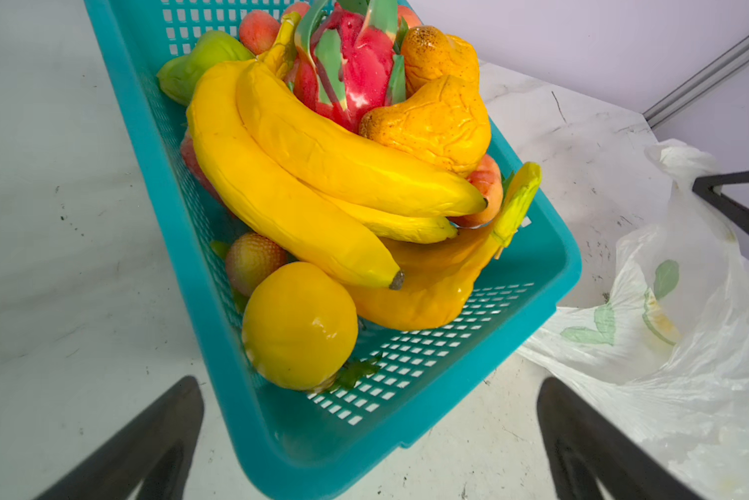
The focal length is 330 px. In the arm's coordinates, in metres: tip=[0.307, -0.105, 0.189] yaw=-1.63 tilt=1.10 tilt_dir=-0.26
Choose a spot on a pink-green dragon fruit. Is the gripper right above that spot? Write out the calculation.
Pink-green dragon fruit: pixel (358, 63)
Where the gripper would land: (278, 430)
Error right in the image ≈ 0.004 m
Error up in the image ≈ 0.190 m
Image right, in the arm's axes = (cos(yaw), sin(yaw)) = (cos(-1.63), sin(-1.63)) = (-0.059, -0.998)
Image up, in the arm's axes = (-sin(yaw), cos(yaw)) = (0.998, -0.059)
Move = error right × image right + error up × image up = 0.004 × (-0.059, -0.998) + 0.190 × (0.998, -0.059) = (0.189, -0.015) m
Target = tip + move = (0.307, -0.105) + (0.189, -0.015) = (0.496, -0.120) m
Distance to move = √(0.189² + (-0.015)²) = 0.190 m
Lined up (within 0.02 m)? 0.190 ≥ 0.02, so no
